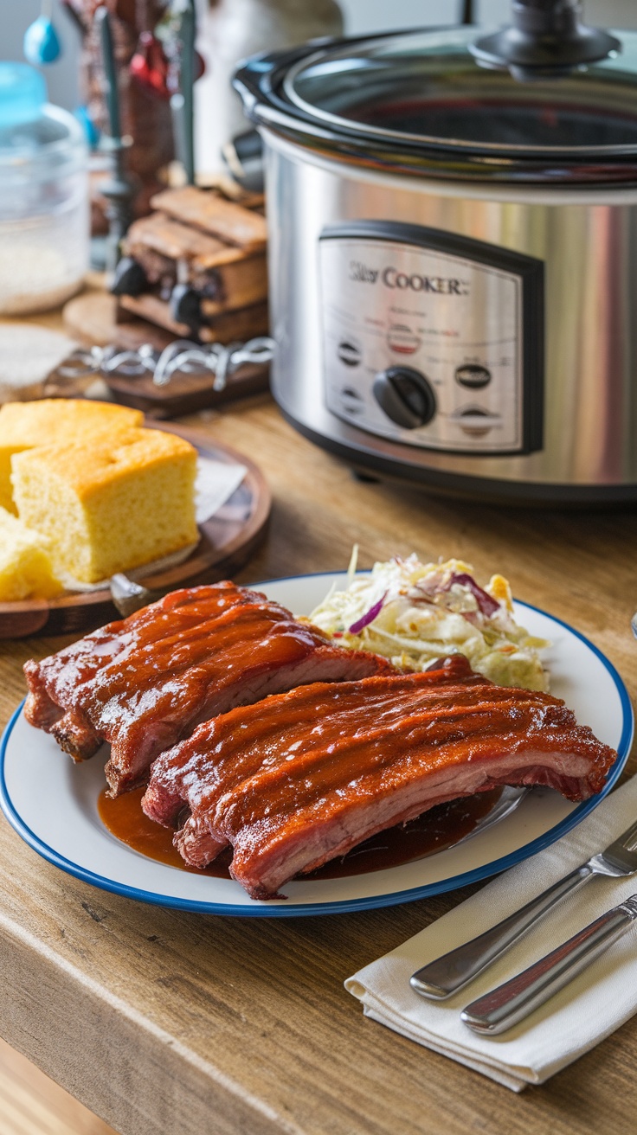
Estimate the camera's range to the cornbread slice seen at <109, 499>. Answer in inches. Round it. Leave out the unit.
39

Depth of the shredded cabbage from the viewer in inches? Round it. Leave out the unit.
37

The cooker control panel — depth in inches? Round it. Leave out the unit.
39

